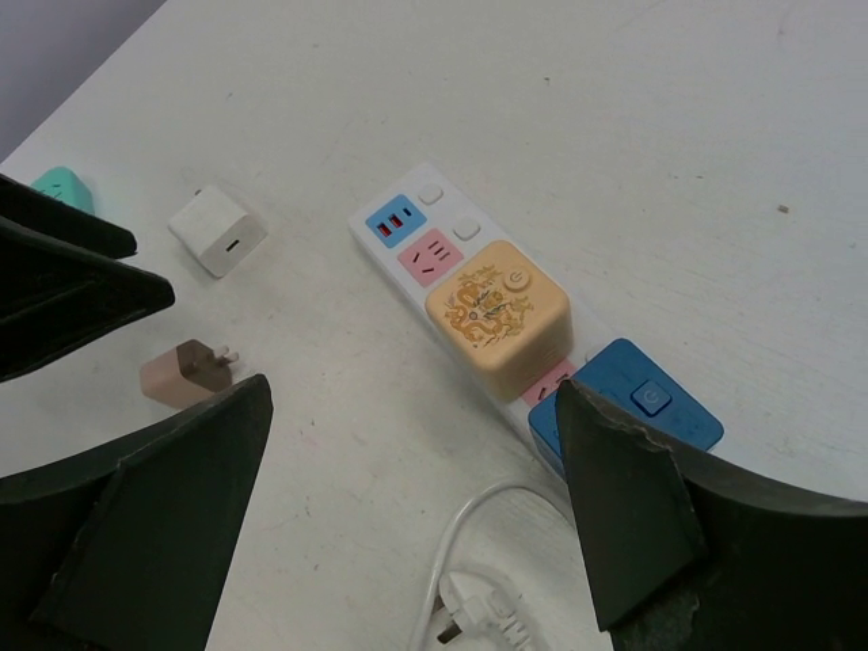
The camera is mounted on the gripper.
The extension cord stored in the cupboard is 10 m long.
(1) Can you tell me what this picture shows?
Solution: Dark gripper fingers reach over a white surface holding a white power strip with a tan block and a blue block on it, along with a few small plug adapters and a white cable with a plug.
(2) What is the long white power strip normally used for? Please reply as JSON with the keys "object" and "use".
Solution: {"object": "power strip", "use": "supplying electricity to several devices from one wall outlet"}
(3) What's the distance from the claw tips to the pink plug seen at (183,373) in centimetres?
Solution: ~25.7 cm
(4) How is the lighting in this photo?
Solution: The lighting is soft and rather dim, with no harsh glare.
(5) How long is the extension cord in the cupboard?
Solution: The extension cord in the cupboard is 10 m long.
